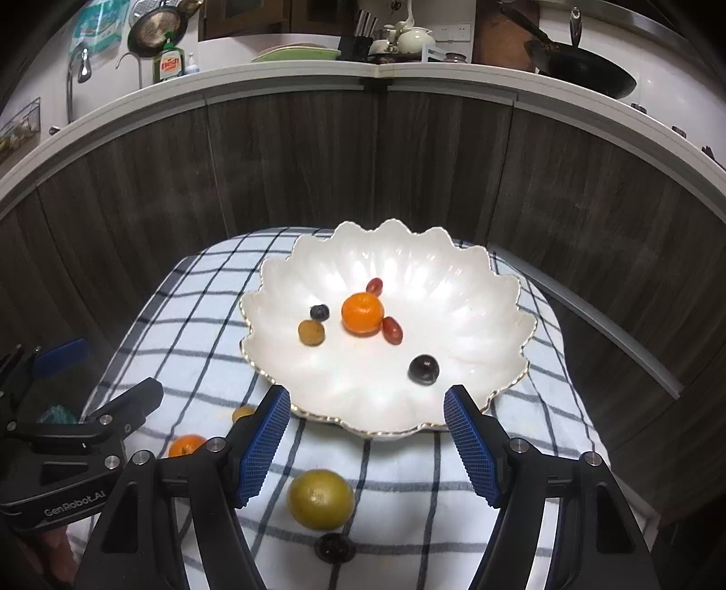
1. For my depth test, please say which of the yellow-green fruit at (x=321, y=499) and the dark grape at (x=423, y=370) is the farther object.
dark grape
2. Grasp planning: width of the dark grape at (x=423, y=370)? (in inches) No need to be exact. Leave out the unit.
1
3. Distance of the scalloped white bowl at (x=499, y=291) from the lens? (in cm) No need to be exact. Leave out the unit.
29
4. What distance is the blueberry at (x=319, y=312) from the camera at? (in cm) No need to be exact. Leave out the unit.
31
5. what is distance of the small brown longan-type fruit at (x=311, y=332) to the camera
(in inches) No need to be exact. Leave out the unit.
11
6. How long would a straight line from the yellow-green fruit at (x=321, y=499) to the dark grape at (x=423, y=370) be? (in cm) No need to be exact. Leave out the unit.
14
